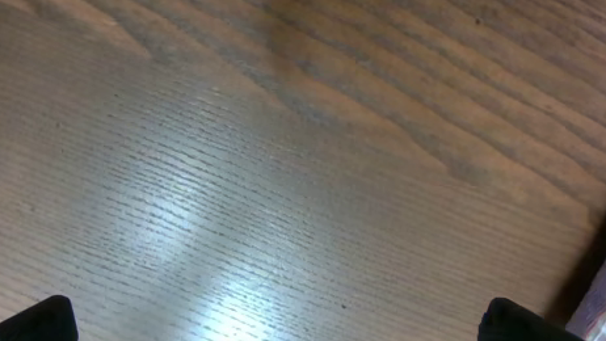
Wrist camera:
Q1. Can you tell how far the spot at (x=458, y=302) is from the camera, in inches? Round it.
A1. roughly 10 in

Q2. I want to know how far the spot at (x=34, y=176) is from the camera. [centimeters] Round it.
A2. roughly 22 cm

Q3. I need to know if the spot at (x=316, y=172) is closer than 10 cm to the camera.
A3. nope

